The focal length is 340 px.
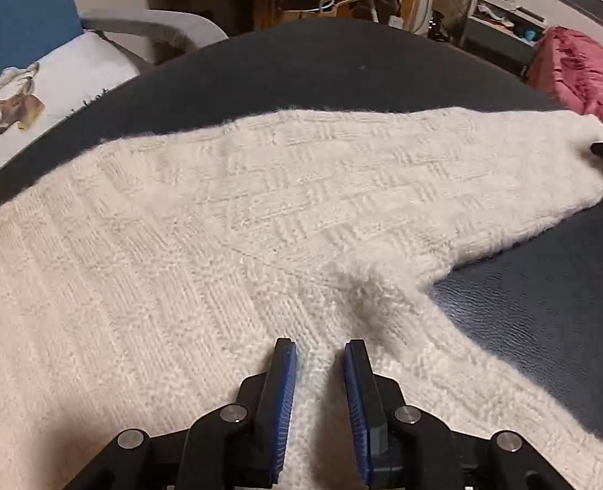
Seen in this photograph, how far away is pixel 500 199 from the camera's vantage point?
0.565 feet

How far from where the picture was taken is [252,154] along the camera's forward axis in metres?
0.181

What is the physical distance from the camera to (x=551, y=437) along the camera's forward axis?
0.090m

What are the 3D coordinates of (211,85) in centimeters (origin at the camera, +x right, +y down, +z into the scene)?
(-7.7, -13.5, 25.4)

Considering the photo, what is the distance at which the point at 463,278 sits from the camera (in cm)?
14.6

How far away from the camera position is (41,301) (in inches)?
4.97

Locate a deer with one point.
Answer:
(12,110)

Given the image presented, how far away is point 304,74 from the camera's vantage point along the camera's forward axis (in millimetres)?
268

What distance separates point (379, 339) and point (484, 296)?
61 millimetres

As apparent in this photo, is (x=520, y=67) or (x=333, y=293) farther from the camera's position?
(x=520, y=67)

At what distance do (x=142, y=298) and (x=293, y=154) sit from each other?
109mm

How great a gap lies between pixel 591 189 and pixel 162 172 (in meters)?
0.310

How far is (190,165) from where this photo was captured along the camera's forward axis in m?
0.177

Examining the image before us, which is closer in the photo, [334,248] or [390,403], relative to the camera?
[390,403]

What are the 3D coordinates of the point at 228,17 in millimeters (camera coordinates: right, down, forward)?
(-288, -867, 1044)

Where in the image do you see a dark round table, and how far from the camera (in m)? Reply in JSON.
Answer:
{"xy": [574, 316], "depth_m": 0.133}

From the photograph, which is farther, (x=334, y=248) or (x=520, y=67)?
(x=520, y=67)

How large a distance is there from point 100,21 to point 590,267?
0.872 m

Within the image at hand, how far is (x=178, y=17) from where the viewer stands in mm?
431
